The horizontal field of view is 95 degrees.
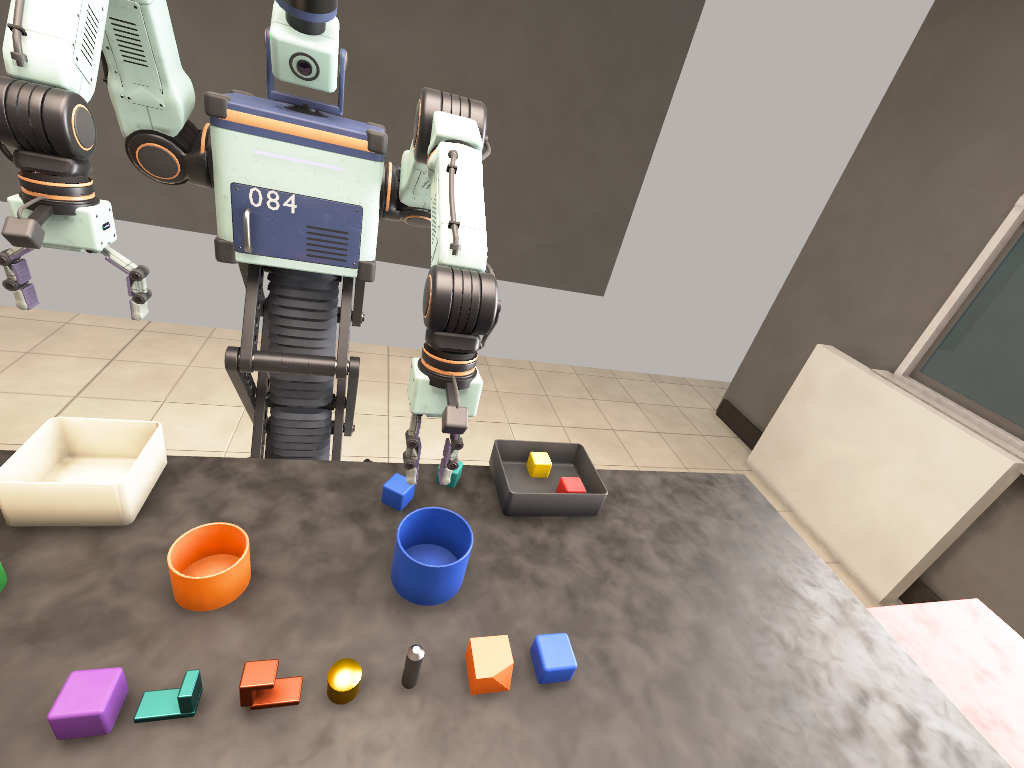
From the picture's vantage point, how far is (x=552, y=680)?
557 millimetres

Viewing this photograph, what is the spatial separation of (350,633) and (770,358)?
120.92 inches

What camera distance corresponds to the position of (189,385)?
228.6cm

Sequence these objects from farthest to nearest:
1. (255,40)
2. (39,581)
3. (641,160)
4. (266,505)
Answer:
(641,160) → (255,40) → (266,505) → (39,581)

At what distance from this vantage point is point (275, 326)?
105.8 cm

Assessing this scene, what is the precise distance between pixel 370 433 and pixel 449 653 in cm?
183.5

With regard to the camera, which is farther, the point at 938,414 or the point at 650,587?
the point at 938,414

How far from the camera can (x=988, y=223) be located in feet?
6.50

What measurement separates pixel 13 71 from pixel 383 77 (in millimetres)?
3935

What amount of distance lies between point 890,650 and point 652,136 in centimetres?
469.5

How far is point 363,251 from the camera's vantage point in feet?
3.09

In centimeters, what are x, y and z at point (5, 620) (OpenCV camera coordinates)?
(-52.5, 24.5, 48.9)

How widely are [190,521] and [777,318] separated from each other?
10.460 feet

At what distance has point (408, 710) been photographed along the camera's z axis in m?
0.50

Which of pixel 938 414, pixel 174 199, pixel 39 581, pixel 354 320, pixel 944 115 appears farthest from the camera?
pixel 174 199

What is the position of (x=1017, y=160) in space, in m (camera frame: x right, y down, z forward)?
(2.049, -0.906, 1.909)

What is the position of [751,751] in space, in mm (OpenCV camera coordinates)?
(279, 429, 550)

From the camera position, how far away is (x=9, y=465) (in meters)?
0.57

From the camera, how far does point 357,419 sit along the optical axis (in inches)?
93.00

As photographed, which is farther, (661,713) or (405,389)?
(405,389)

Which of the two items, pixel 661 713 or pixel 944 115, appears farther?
pixel 944 115

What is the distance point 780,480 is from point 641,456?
77.6 cm

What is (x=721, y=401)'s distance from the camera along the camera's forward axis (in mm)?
3355
